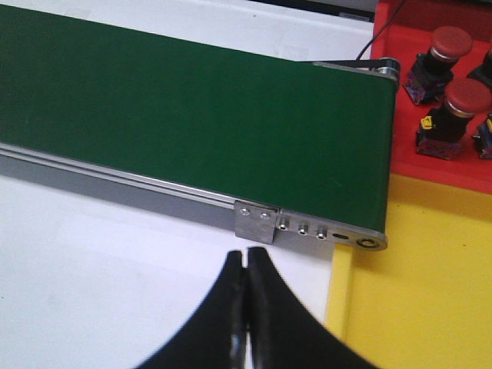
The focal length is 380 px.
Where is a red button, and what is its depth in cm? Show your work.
Pixel: (451, 41)
Edges: (432, 41), (472, 41)
Span in pixels = 472 − 432 = 40 px
Actual span ≈ 3.6 cm
Distance from the camera = focal length × actual span / span in pixels = 380 × 3.6 / 40 = 34.2 cm
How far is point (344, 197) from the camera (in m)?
0.284
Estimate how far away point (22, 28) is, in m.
0.370
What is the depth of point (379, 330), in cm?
30.1
